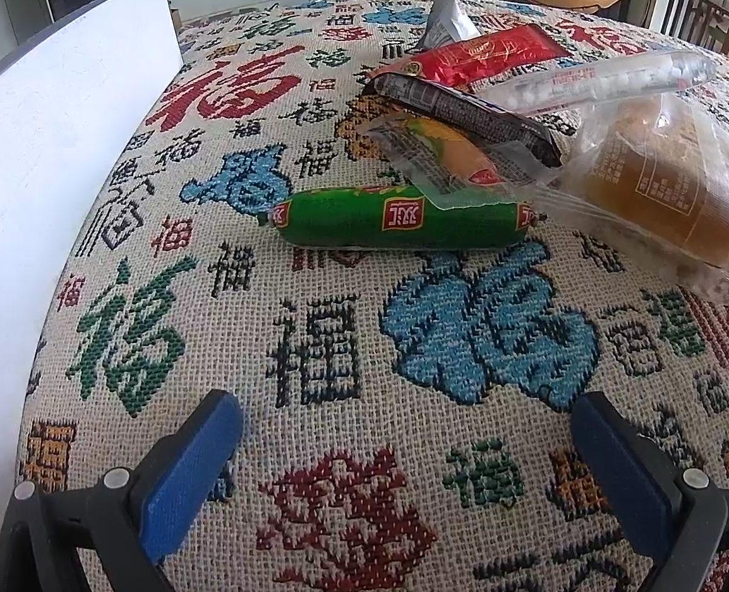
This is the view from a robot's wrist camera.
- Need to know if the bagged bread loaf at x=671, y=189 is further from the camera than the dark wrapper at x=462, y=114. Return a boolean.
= false
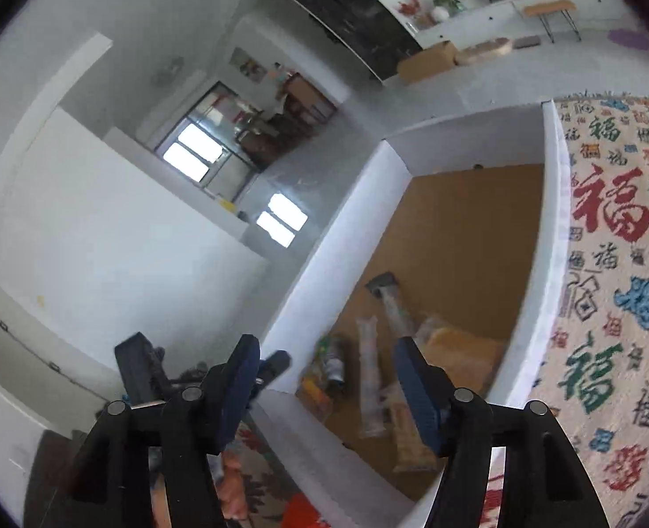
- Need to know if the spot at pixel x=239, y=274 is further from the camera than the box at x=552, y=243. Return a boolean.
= true
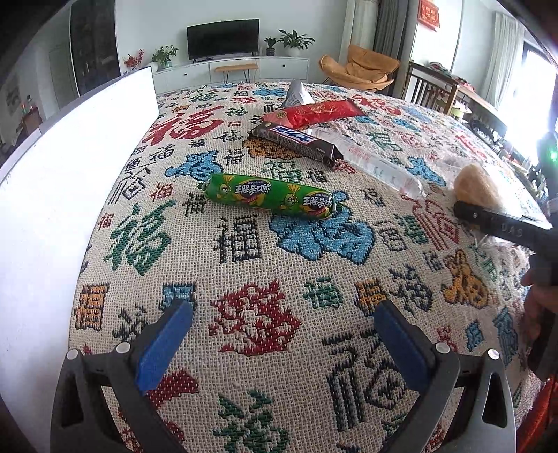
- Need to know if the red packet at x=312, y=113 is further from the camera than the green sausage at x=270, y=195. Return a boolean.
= true
